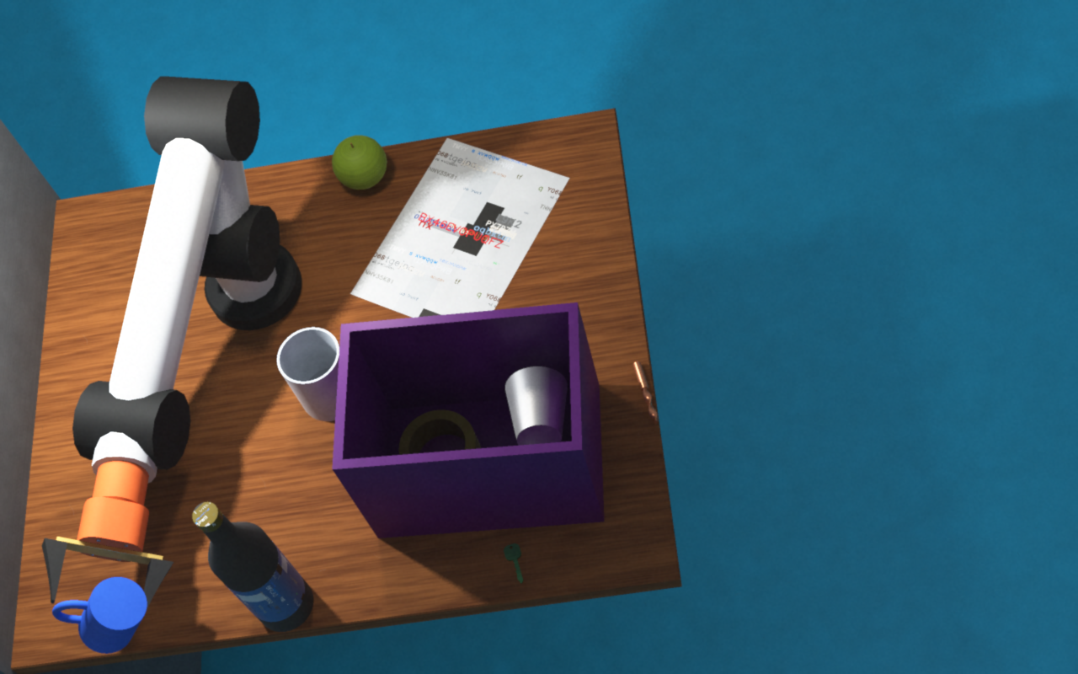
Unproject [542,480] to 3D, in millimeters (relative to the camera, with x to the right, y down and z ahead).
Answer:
(5, 174, 1820)

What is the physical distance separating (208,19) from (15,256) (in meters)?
1.420

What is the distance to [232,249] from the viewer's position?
79.76 inches

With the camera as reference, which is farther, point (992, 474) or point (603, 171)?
point (992, 474)

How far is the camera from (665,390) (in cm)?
279.6

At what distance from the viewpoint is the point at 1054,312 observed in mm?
2750

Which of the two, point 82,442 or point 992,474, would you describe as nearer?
point 82,442

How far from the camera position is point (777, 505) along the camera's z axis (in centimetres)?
265.1

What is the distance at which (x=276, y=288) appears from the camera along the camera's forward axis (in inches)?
84.74

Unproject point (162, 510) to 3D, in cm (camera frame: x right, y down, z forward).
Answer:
(-51.3, 23.6, 204.4)

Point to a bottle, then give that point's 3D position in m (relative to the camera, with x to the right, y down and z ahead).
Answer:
[254,569], at (-0.335, 0.275, 1.768)

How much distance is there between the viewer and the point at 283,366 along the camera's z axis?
201.4 cm

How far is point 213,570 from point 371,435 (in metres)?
0.278

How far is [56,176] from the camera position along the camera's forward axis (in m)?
3.286

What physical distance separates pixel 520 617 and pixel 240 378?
2.508ft

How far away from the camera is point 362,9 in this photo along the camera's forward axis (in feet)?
11.113

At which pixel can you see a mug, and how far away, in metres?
(107, 614), 1.798 metres

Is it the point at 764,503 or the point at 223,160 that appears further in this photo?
the point at 764,503

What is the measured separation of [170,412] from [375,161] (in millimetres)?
495
